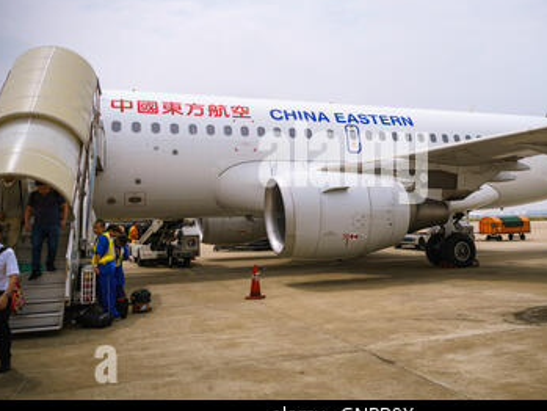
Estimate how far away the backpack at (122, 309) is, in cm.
634.4
